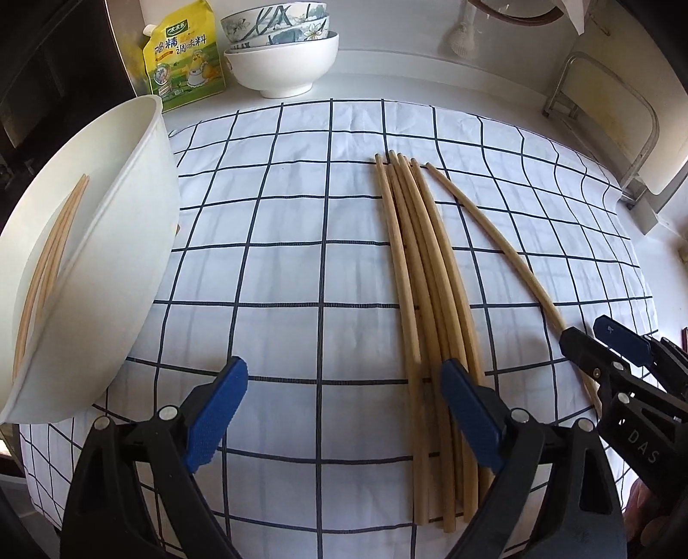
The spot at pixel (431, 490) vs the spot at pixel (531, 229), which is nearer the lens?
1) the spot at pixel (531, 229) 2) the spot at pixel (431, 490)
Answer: 2) the spot at pixel (431, 490)
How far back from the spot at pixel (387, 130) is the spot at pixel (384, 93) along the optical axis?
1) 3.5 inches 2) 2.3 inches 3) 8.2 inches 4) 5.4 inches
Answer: 2) 2.3 inches
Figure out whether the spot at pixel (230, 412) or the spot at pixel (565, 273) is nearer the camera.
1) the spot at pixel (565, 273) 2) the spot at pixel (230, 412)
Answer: 2) the spot at pixel (230, 412)
